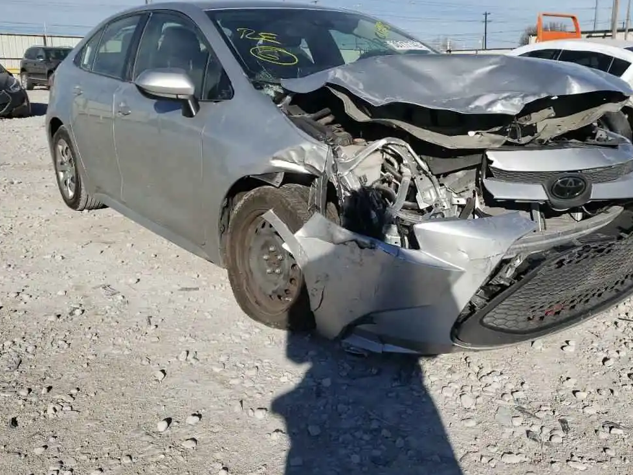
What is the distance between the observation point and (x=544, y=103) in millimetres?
3064

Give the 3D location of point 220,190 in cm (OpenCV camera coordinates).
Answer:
(-50, -25, 333)

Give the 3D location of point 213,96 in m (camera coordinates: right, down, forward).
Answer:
(-0.56, -0.78, 3.46)

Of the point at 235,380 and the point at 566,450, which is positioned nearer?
the point at 566,450

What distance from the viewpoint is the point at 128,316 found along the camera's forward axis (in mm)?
3610

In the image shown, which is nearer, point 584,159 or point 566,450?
point 566,450

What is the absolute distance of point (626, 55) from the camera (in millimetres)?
7365

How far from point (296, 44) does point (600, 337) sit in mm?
2391

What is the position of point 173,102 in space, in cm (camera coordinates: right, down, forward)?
(-83, -78, 367)

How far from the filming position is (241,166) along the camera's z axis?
3164 mm

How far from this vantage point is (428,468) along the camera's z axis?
2310 millimetres

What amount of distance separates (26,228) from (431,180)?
3.71m

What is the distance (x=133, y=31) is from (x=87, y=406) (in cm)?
275

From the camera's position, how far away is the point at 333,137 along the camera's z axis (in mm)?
2929

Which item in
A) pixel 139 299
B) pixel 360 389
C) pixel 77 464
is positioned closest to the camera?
pixel 77 464

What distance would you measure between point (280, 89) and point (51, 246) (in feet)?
8.10

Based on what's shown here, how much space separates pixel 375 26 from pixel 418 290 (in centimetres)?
261

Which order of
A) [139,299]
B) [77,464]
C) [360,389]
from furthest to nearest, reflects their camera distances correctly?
1. [139,299]
2. [360,389]
3. [77,464]

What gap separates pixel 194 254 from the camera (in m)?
3.97

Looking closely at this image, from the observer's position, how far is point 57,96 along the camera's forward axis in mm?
5322

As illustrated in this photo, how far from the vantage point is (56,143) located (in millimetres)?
5581

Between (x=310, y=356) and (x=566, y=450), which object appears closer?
(x=566, y=450)

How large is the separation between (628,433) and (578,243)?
0.79m
